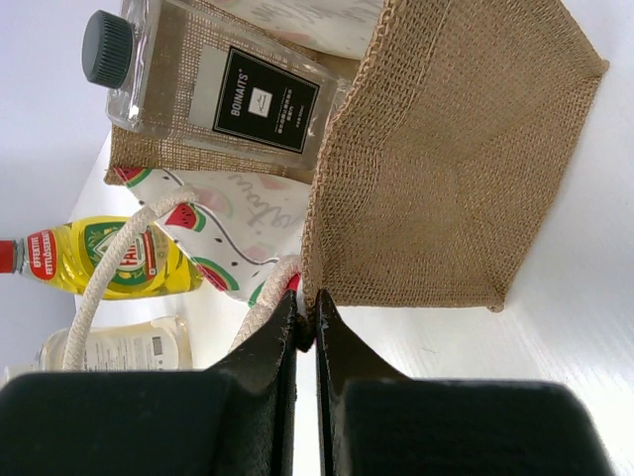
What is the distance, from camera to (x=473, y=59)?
0.430ft

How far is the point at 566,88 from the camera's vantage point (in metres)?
0.175

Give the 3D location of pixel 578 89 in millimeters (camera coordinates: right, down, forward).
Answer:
(123, -71, 180)

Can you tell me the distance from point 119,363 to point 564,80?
465 mm

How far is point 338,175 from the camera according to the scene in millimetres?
125

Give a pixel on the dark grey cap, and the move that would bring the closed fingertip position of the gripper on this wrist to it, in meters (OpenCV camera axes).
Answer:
(108, 50), offset (-0.097, -0.113, 0.037)

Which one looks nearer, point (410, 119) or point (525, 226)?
point (410, 119)

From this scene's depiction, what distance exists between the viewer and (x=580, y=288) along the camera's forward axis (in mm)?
193

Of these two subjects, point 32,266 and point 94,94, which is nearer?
point 32,266

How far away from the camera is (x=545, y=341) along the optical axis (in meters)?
0.203

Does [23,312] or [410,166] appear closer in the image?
[410,166]

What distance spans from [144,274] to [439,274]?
340 millimetres

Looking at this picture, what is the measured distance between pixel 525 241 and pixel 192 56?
0.204 meters

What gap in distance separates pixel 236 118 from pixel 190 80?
0.112 ft

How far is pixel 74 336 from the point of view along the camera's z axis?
0.207 m

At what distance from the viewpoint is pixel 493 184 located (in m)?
0.184

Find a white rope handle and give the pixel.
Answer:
(119, 252)

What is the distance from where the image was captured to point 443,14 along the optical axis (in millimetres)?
113

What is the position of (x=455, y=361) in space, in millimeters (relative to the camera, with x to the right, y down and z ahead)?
(85, 74, 238)
